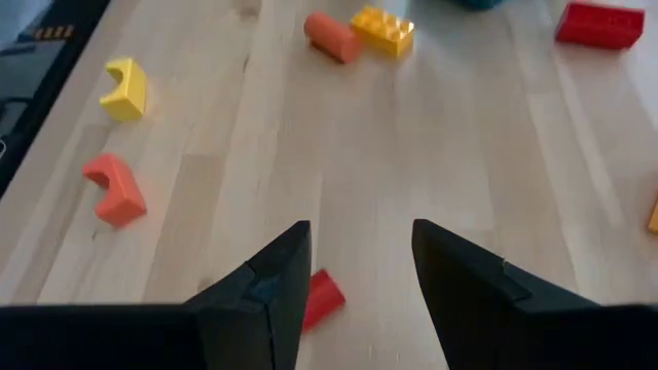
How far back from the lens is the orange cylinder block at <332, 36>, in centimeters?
~34.7cm
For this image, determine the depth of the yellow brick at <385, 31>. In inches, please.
~13.6in
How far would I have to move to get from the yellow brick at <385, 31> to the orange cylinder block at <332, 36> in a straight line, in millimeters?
~55mm
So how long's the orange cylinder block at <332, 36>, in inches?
~2.7in
